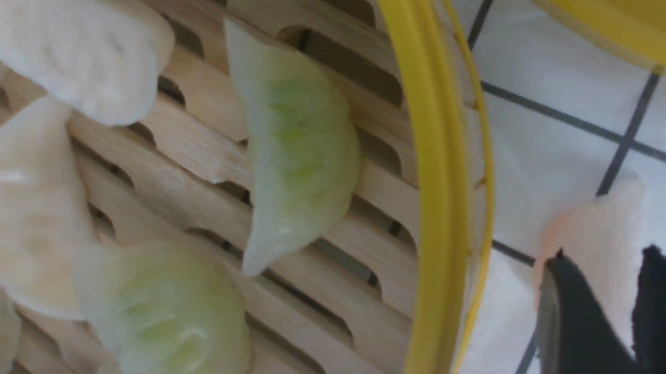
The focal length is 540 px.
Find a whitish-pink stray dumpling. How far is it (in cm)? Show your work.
Location: (46, 223)
Edge pixels: (48, 96), (48, 315)
Apparent size = 315 - 96 = 219 px
True size ~ 5.7 cm
Depth = focal length * true size / apparent size = 540 * 5.7 / 219 = 14.1 cm
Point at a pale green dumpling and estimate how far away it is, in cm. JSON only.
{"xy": [158, 292], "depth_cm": 13.0}
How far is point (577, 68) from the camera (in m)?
0.14
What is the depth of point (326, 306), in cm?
13.6
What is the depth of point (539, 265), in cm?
14.1
